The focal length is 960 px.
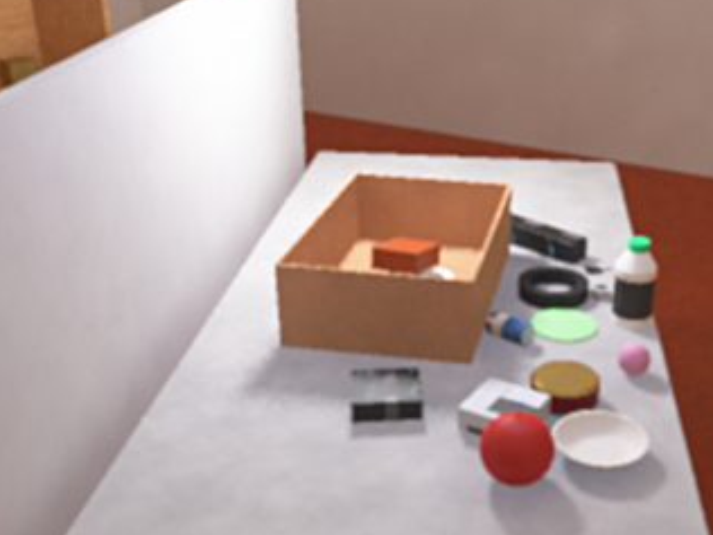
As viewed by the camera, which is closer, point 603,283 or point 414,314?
point 414,314

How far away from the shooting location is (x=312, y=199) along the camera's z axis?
183.1 centimetres

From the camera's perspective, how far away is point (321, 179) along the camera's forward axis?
1.936m

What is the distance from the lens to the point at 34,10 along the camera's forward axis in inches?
87.73

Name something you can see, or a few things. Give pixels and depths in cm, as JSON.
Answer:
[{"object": "bottle", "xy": [635, 287], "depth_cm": 128.8}, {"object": "box", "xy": [384, 396], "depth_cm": 113.6}]

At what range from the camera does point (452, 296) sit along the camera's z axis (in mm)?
1215

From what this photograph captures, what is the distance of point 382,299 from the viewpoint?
4.080ft

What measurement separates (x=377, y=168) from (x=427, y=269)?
0.570 m

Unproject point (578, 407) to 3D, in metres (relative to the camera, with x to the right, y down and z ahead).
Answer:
(0.262, 0.166, 1.114)

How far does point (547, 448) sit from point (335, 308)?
39.0 centimetres

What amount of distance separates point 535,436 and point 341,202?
0.649m

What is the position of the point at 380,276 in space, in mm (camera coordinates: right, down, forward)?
(30, 12, 1231)

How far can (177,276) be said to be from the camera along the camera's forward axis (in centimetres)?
136.8

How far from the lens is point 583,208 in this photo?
175.5cm

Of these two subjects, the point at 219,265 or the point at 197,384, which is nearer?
the point at 197,384

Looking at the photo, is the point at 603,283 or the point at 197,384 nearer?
the point at 197,384

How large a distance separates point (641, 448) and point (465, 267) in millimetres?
550

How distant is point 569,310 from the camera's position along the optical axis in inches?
53.92
